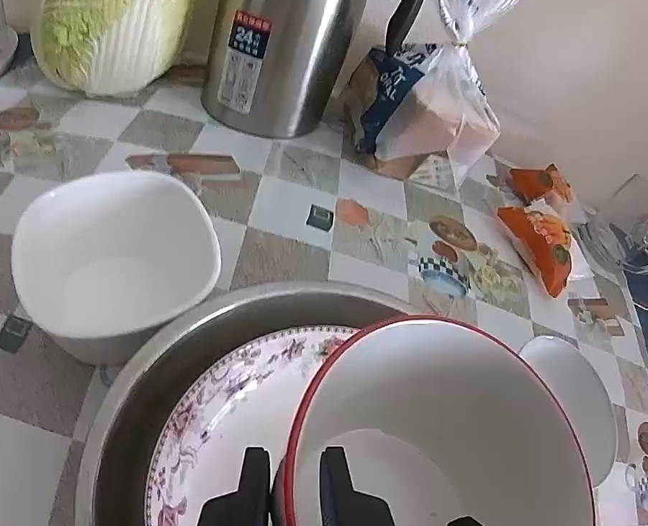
* **pixel of the red-rimmed bowl:** (444, 465)
* **steel basin in view:** Yes.
* **the floral plate at (221, 400) depth value (mm):** 198
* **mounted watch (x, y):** Not in view.
* **pixel (531, 307) depth from viewpoint (mm):** 395
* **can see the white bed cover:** No.
